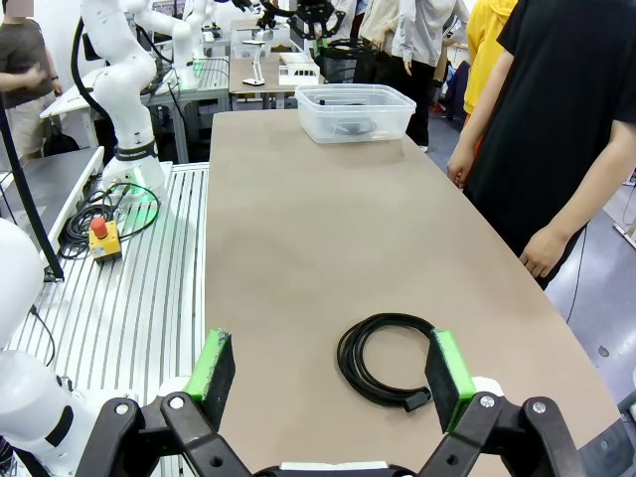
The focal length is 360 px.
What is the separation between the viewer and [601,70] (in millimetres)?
494

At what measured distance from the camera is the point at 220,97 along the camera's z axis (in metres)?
1.921

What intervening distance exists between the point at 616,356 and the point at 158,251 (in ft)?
7.405

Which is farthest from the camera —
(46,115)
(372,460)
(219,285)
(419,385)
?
(46,115)

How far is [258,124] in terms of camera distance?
3.432 ft

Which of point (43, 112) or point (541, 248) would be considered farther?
point (43, 112)

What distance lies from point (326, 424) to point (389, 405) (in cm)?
8.4

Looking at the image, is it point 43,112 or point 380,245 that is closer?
point 380,245

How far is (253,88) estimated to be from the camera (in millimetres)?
1865

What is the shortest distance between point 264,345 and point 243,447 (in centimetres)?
15.0

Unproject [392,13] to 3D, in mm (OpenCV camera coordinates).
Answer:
(415, -1338, 1742)

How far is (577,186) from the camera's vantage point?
648 millimetres

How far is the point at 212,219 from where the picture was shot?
2.236 ft

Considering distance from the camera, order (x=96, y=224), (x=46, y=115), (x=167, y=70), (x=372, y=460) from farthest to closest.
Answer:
(x=167, y=70) > (x=46, y=115) > (x=96, y=224) > (x=372, y=460)

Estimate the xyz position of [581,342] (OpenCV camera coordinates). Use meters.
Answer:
(1.432, 0.528, 1.547)

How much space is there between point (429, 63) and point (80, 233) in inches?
76.14

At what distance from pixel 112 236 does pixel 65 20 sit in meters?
3.702

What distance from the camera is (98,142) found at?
6.879 ft

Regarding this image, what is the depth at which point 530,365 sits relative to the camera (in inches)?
18.41

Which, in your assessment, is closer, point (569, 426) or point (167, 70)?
point (569, 426)

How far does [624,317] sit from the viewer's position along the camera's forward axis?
66.09 inches

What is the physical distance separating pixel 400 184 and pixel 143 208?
27.70 inches

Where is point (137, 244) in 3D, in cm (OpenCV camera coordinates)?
(-45.8, -0.2, 82.5)
